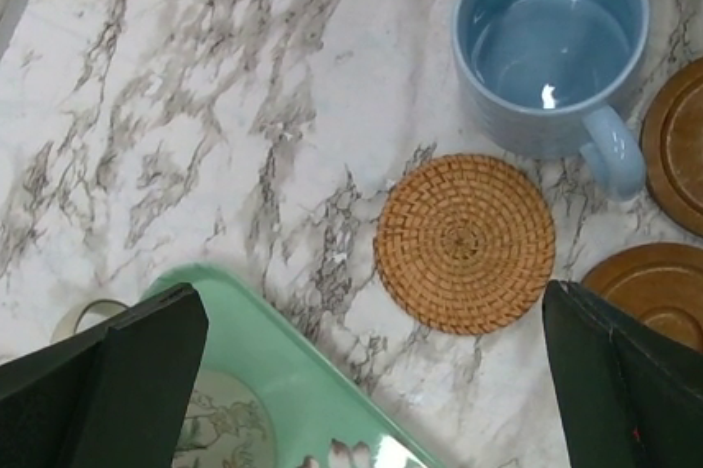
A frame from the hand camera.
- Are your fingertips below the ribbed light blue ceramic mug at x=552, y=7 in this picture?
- Yep.
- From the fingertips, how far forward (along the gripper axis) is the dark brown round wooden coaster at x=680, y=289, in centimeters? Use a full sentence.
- Along where the gripper points, the separation between its tips and the dark brown round wooden coaster at x=680, y=289 is 11.2 cm.
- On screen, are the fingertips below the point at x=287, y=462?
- Nope.
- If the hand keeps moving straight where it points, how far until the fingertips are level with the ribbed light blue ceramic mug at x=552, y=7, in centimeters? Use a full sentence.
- Depth-wise, along the approach, the ribbed light blue ceramic mug at x=552, y=7 lies in front of the fingers by 24.0 cm.
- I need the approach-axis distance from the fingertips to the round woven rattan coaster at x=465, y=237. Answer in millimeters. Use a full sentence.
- Moving straight along its axis, the tool tip reaches the level of the round woven rattan coaster at x=465, y=237 after 154 mm.
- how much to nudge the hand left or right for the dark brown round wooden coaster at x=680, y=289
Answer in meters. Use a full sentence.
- The side offset from the fingertips to the dark brown round wooden coaster at x=680, y=289 works out to 0.160 m to the right.
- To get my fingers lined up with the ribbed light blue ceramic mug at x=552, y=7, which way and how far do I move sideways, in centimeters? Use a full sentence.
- To line the gripper up with the ribbed light blue ceramic mug at x=552, y=7, it needs to move 9.3 cm to the right.
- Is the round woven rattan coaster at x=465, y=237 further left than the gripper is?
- nope
